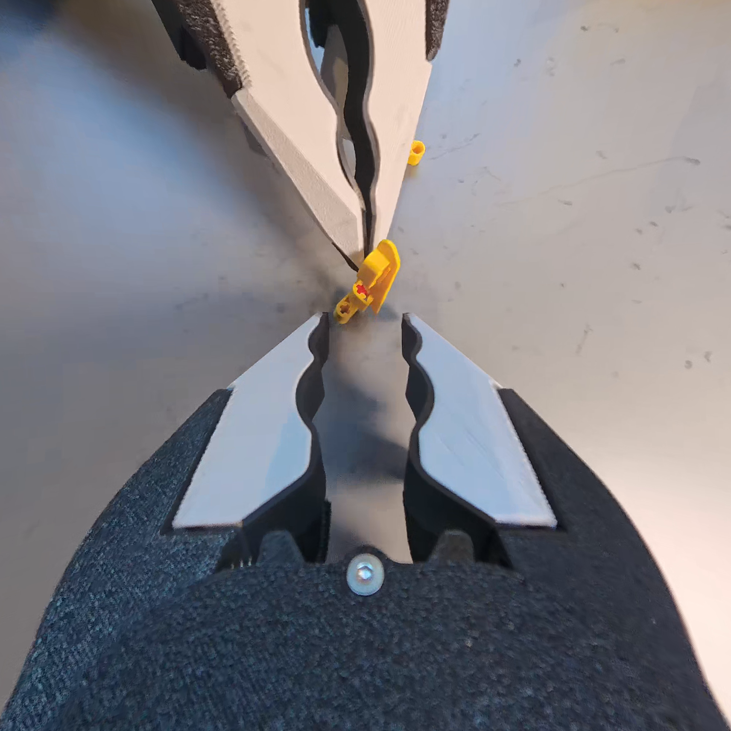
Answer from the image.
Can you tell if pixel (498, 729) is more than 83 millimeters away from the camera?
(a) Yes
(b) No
b
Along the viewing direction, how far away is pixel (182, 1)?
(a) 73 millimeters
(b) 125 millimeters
a
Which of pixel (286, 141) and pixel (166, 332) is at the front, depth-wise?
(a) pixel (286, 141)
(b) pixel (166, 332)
a
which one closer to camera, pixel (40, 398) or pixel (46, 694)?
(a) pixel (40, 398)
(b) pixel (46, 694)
b
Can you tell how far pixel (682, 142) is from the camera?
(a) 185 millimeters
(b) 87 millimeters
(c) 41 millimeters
a
